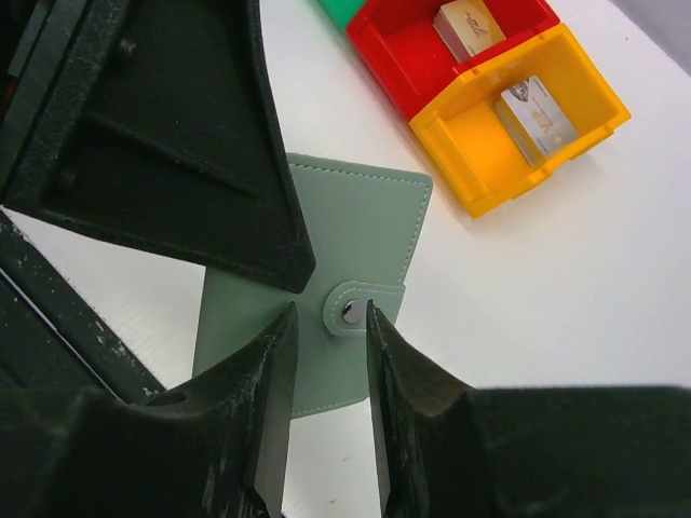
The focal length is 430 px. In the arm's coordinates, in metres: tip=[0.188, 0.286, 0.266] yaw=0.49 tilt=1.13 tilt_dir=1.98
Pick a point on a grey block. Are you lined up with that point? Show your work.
Grey block: at (533, 117)
Going straight down, the gripper lands at: (329, 319)
Offset right in the image ≈ 0.250 m
Offset up in the image ≈ 0.245 m
Image right, in the arm's axes = (cos(yaw), sin(yaw)) = (cos(0.49), sin(0.49)) = (0.882, 0.471)
Image up, in the arm's axes = (-sin(yaw), cos(yaw)) = (-0.471, 0.882)
Move = offset right × image right + offset up × image up = 0.250 × (0.882, 0.471) + 0.245 × (-0.471, 0.882) = (0.105, 0.334) m
Target = tip + move = (0.188, 0.286) + (0.105, 0.334) = (0.293, 0.620) m
Distance to move = √(0.105² + 0.334²) = 0.350 m
Lined up (within 0.02 m)? 0.350 ≥ 0.02, so no
